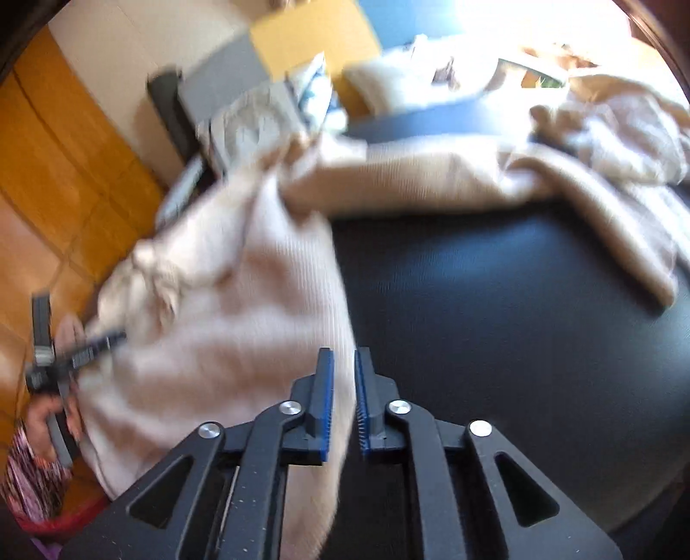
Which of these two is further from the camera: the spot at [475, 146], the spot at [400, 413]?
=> the spot at [475, 146]
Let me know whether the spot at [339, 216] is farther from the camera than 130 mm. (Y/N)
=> Y
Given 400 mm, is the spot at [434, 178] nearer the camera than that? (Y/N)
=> Y
